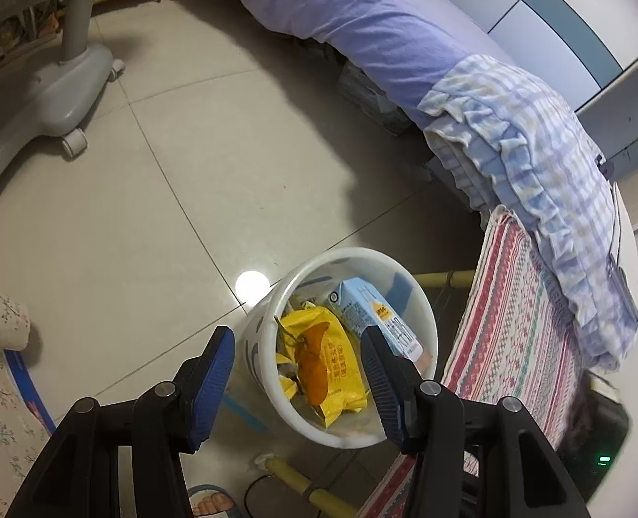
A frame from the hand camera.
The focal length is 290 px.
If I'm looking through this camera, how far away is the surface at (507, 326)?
33 centimetres

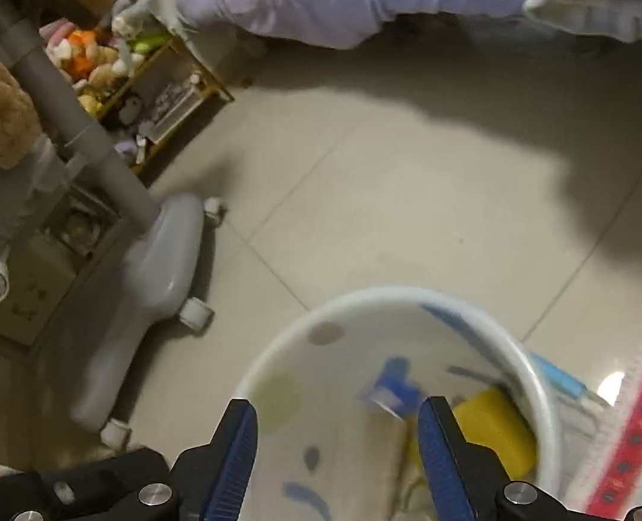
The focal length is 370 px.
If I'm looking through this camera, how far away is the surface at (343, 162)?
86 centimetres

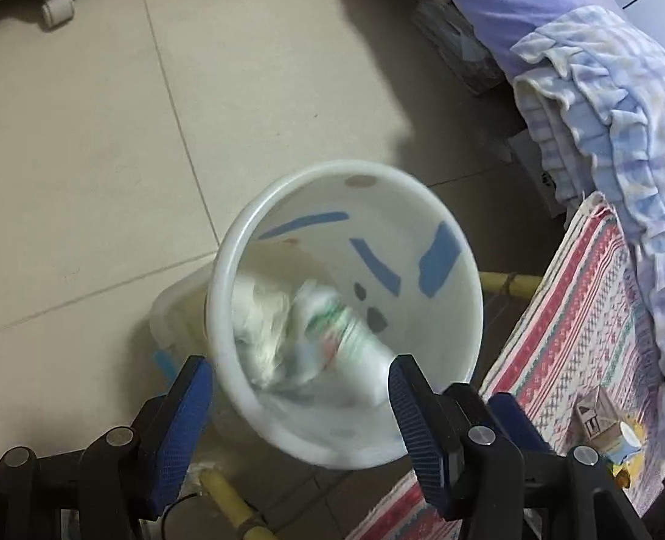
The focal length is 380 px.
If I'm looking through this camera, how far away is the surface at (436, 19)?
72 centimetres

